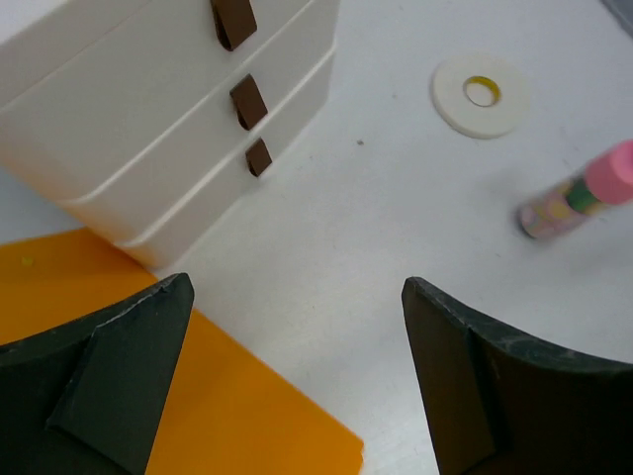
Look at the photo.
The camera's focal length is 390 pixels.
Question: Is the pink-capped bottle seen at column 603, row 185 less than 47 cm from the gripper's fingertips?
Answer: yes

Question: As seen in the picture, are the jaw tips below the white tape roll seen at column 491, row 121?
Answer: yes

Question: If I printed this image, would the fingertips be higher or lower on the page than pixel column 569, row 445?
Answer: higher

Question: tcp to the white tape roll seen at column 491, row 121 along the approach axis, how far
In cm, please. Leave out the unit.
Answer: 29.1

